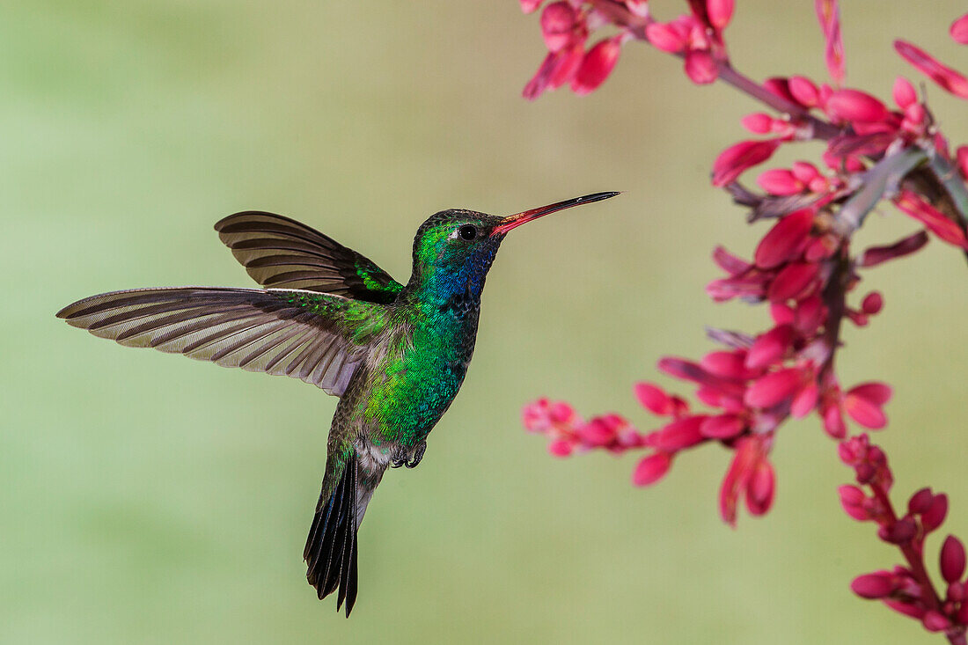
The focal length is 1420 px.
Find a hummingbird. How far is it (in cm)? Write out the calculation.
Pixel: (332, 343)
Opposite edges: (57, 316), (472, 350)
Apparent span = √((472 − 57)² + (350 − 316)²) = 416 px
Real span ≈ 6.7 cm
Distance from the camera = focal length × real span / apparent span = 1420 × 6.7 / 416 = 22.9 cm
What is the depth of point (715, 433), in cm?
13.3
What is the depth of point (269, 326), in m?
0.223
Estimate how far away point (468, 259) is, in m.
0.215
